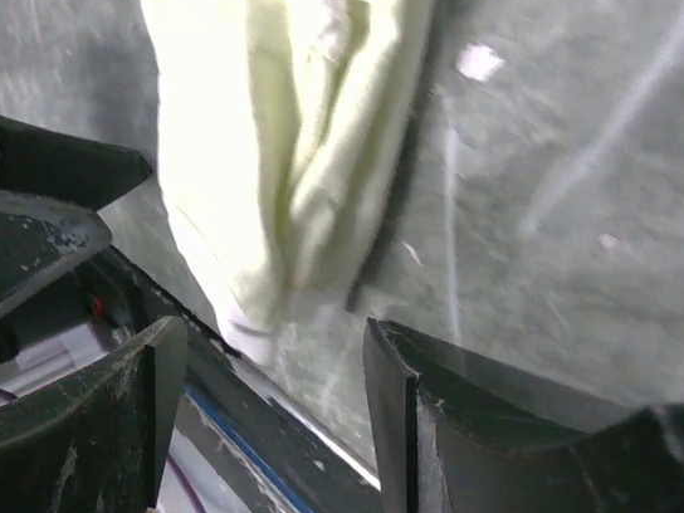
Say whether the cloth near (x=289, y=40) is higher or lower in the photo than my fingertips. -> higher
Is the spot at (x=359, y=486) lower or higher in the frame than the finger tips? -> lower
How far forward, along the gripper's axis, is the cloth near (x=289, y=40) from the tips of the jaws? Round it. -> 1 inch
